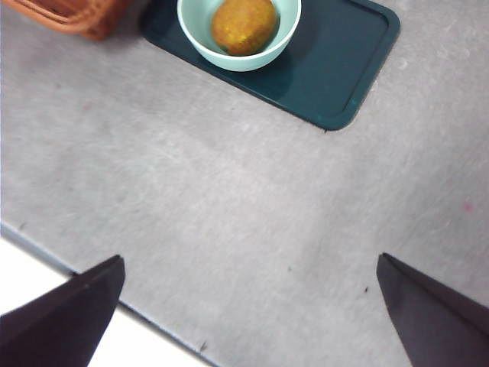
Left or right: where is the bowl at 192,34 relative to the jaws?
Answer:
Left
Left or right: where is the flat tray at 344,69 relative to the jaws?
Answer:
Right
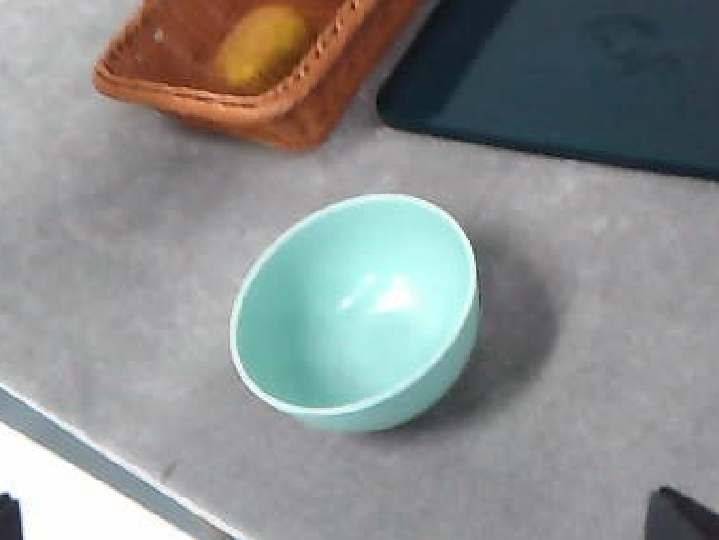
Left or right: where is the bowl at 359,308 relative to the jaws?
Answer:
Right
